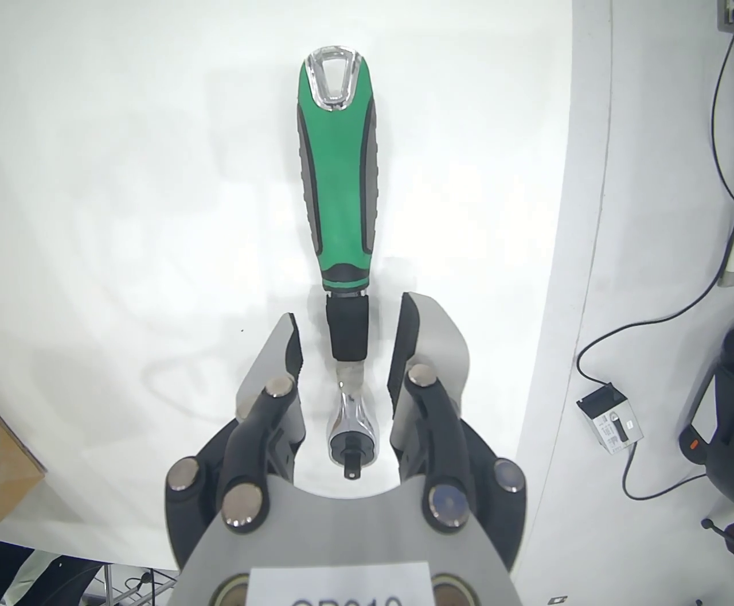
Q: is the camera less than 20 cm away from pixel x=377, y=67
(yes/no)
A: Yes.
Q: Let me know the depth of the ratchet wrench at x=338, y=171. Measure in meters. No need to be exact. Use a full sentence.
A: The camera is separated from the ratchet wrench at x=338, y=171 by 0.09 m.
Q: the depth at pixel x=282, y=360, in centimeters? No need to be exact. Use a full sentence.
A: In camera coordinates, pixel x=282, y=360 has a depth of 10 cm.
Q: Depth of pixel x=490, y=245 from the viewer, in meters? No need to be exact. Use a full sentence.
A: The camera sees pixel x=490, y=245 at a depth of 0.13 m.
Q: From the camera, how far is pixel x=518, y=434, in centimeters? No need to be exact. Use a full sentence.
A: The depth of pixel x=518, y=434 is 18 cm.
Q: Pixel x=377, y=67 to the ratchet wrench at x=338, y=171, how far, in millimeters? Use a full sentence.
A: Going straight from pixel x=377, y=67 to the ratchet wrench at x=338, y=171 covers 50 mm.
